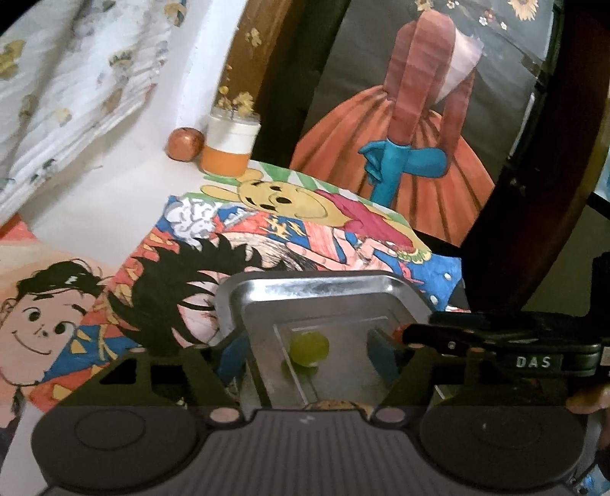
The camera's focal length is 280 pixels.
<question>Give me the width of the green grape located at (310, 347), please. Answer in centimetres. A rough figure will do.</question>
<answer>around 3 centimetres</answer>
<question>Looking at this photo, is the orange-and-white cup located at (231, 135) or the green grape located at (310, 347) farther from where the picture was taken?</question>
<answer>the orange-and-white cup</answer>
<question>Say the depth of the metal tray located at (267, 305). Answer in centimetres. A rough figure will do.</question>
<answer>around 22 centimetres</answer>
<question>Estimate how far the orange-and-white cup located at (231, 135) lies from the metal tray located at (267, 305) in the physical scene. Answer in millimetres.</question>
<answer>around 287 millimetres</answer>
